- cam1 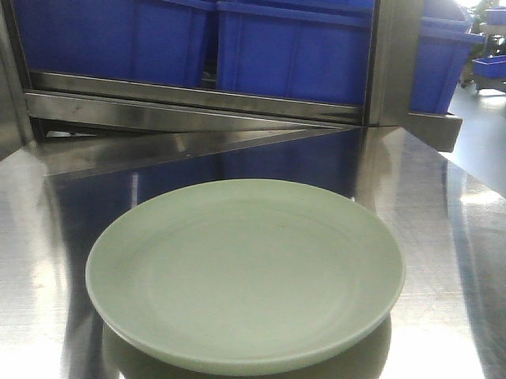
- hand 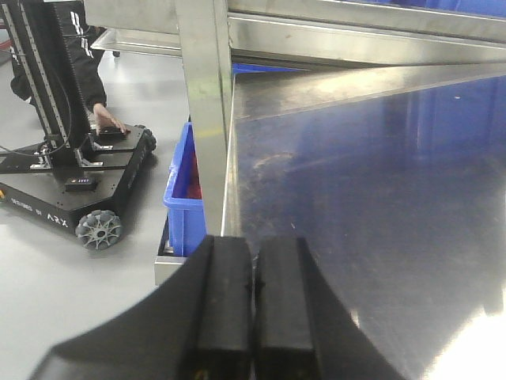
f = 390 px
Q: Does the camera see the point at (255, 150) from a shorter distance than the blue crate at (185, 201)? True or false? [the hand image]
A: true
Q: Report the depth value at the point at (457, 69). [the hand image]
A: around 56.6 centimetres
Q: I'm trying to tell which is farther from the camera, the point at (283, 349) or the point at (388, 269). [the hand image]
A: the point at (388, 269)
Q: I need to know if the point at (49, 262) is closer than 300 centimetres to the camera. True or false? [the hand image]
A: true
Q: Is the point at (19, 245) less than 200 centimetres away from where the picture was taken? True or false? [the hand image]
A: true
